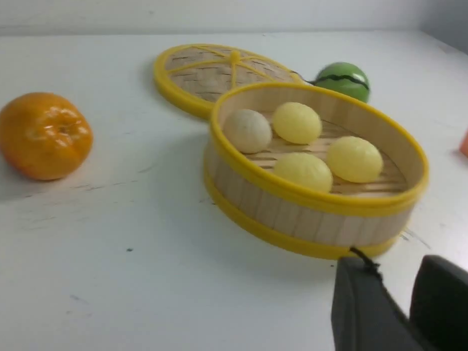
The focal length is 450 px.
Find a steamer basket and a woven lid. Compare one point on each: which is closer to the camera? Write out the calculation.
Steamer basket: pixel (310, 222), depth ≈ 38.1 cm
Woven lid: pixel (199, 69), depth ≈ 60.5 cm
Compare the depths: 38.1 < 60.5
Closer: steamer basket
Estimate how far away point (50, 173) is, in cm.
39.7
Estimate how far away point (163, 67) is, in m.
0.608
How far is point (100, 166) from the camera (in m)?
0.450
